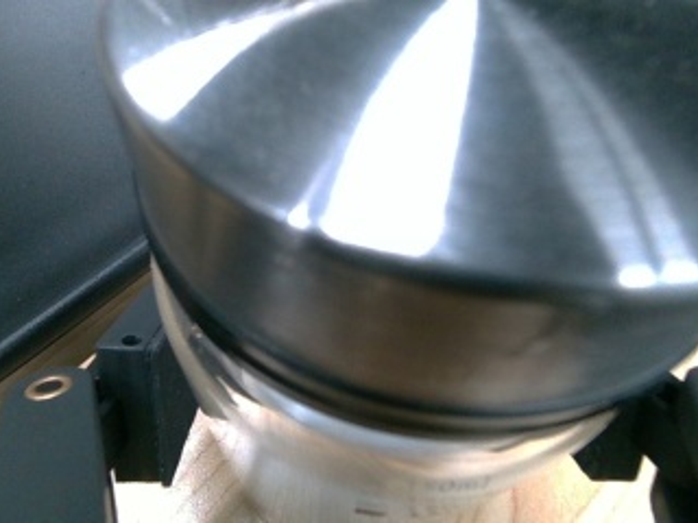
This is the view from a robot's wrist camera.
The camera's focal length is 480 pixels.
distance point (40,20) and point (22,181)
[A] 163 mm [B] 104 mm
B

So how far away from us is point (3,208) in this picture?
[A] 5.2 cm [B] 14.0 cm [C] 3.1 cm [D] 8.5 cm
B

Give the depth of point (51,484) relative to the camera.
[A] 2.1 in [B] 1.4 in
A

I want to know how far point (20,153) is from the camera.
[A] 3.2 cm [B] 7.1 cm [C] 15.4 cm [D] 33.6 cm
C

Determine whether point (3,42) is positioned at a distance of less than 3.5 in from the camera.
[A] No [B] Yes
A

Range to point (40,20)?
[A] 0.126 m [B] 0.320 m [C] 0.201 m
C

